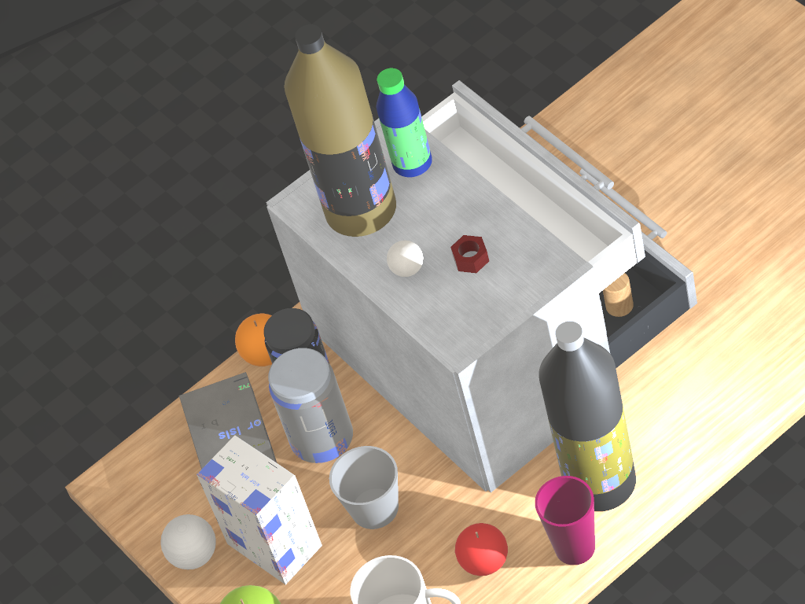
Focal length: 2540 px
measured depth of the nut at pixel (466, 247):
2.99 m
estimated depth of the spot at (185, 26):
4.82 m
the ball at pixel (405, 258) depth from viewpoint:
2.95 m
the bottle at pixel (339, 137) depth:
2.89 m
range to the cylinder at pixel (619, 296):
3.16 m
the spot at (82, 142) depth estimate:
4.68 m
